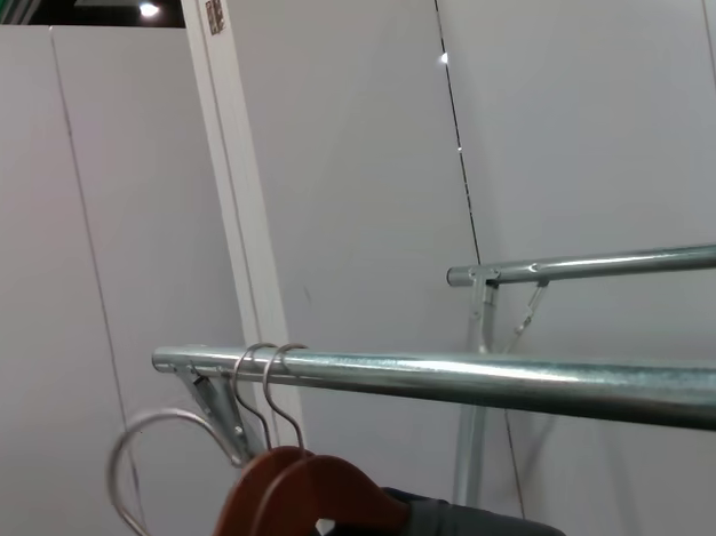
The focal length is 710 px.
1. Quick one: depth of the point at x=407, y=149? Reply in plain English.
1.055 m.
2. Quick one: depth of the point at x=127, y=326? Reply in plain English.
1.343 m.
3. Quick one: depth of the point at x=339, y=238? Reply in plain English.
0.977 m.
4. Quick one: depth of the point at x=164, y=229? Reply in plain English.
1.391 m.
